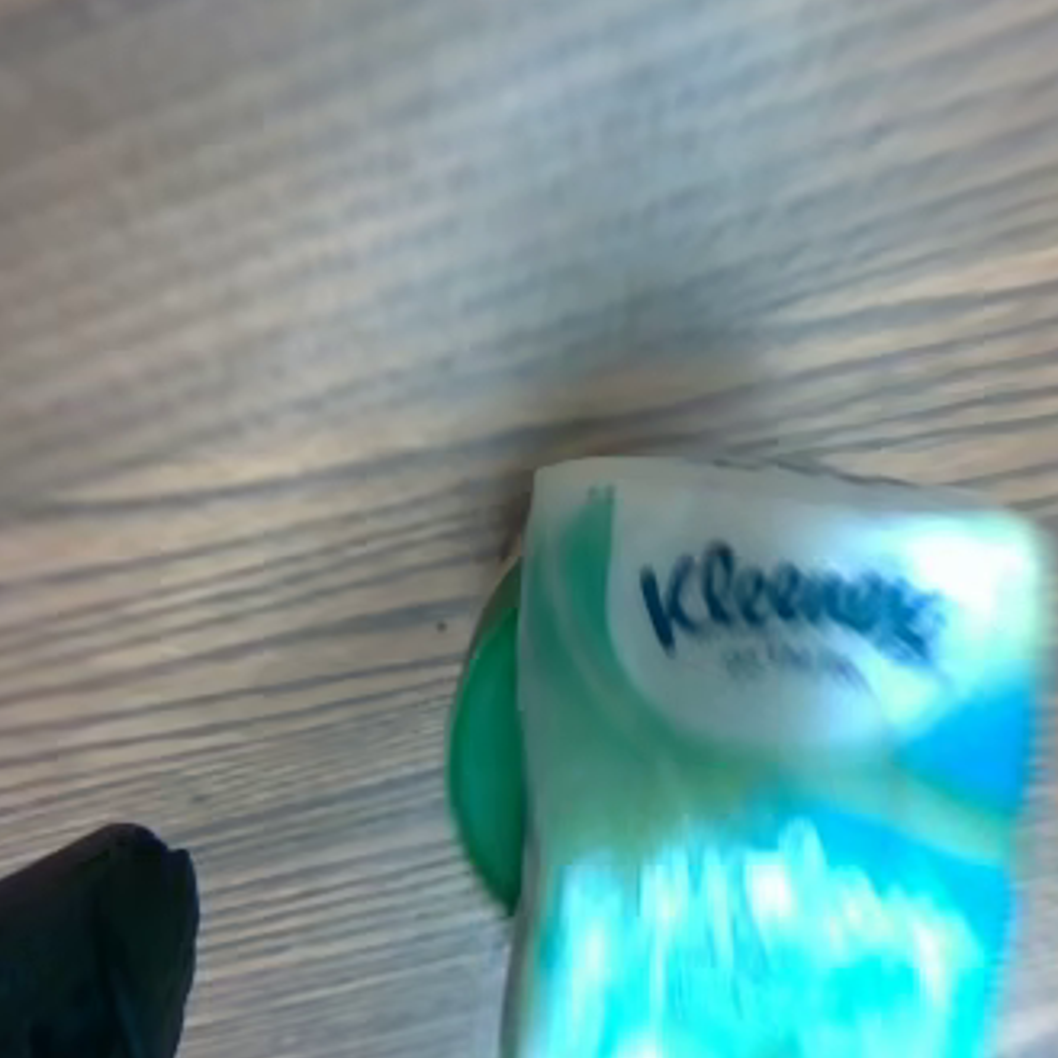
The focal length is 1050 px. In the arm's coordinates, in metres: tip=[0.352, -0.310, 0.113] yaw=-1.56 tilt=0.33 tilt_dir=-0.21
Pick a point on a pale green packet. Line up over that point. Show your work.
Pale green packet: at (779, 660)
Going straight down, the gripper lands at: (662, 853)
Error right in the image ≈ 0.010 m
Error up in the image ≈ 0.020 m
Image right, in the arm's axes = (cos(yaw), sin(yaw)) = (cos(-1.56), sin(-1.56)) = (0.011, -1.000)
Image up, in the arm's axes = (-sin(yaw), cos(yaw)) = (1.000, 0.011)
Move = error right × image right + error up × image up = 0.010 × (0.011, -1.000) + 0.020 × (1.000, 0.011) = (0.020, -0.010) m
Target = tip + move = (0.352, -0.310) + (0.020, -0.010) = (0.372, -0.320) m
Distance to move = √(0.020² + (-0.010)²) = 0.022 m
Lined up before the move (within 0.02 m)? 0.022 ≥ 0.02, so no
